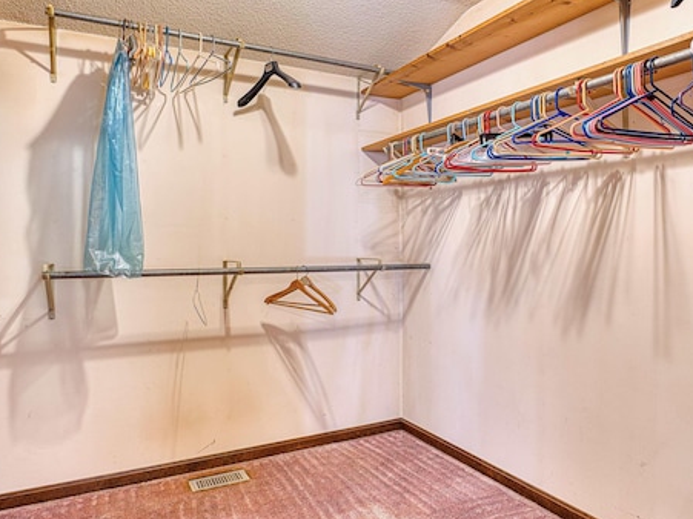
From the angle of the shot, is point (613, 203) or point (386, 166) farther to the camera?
point (386, 166)

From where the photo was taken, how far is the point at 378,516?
216 cm

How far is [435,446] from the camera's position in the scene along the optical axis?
2851mm

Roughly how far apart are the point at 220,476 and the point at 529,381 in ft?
5.15

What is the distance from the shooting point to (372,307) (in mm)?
3070

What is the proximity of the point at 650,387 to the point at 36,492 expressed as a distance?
2.60 meters

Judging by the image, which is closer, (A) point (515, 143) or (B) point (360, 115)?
(A) point (515, 143)

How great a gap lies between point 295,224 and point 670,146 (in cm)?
182

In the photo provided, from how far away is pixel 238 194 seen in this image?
267 centimetres

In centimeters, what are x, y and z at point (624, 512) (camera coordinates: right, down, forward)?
(104, 94, 190)

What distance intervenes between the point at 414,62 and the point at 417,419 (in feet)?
6.72

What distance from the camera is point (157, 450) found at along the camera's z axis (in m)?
2.52

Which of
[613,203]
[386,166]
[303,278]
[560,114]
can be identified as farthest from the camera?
[303,278]

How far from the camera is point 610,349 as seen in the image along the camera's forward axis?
194 centimetres

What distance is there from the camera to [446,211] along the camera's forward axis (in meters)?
2.78

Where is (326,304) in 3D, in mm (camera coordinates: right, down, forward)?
(-114, 255, 2834)

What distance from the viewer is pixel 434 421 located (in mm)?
2896

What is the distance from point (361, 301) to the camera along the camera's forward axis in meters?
3.04

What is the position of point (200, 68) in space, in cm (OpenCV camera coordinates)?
(-76, -99, 254)

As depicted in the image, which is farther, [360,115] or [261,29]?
[360,115]

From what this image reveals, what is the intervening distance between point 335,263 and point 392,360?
0.73 meters

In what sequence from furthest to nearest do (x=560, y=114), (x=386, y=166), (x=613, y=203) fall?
(x=386, y=166) > (x=613, y=203) > (x=560, y=114)

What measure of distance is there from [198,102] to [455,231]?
153 cm
